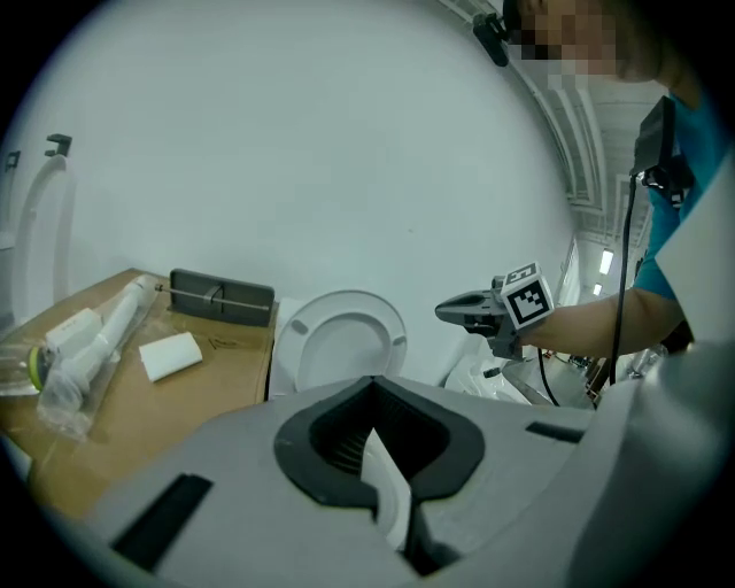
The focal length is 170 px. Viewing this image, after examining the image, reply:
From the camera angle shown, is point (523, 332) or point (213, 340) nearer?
point (523, 332)

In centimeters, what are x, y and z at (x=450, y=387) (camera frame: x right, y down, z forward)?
(54.3, 64.0, 101.4)

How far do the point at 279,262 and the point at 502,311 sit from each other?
59.3cm

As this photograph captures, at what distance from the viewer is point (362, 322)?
0.427 m

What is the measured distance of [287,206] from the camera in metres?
0.478

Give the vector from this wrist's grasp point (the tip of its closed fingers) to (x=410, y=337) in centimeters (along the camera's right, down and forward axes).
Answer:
(19.7, 17.1, 72.9)

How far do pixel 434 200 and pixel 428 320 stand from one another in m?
0.568

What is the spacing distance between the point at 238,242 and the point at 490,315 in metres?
0.668

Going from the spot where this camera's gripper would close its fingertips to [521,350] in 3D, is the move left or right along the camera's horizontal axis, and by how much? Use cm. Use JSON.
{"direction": "right", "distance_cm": 26.9}

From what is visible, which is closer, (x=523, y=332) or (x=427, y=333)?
(x=523, y=332)

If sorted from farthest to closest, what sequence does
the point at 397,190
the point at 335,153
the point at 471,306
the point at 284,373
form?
the point at 397,190 > the point at 335,153 > the point at 284,373 > the point at 471,306

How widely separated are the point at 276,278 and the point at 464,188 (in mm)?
887

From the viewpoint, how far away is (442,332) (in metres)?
0.921

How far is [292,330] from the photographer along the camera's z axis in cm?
36.0

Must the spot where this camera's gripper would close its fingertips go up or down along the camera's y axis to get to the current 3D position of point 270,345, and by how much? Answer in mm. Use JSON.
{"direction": "down", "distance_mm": 72}

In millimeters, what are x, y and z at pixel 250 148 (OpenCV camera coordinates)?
(-360, -437, 372)

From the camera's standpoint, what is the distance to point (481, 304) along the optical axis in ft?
0.881

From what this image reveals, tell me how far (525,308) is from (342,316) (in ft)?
1.161

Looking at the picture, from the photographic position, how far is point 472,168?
662 millimetres

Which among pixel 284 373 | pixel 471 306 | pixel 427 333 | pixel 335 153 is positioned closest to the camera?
pixel 471 306

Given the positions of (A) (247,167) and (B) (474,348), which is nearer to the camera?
(A) (247,167)

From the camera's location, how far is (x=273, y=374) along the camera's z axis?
36.2cm

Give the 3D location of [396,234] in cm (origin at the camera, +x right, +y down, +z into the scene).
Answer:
(10.4, -22.1, 64.2)

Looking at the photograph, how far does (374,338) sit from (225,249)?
534mm

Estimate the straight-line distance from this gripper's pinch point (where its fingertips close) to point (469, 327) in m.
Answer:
0.236

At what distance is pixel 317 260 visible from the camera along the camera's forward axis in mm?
567

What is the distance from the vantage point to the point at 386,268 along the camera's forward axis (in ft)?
2.197
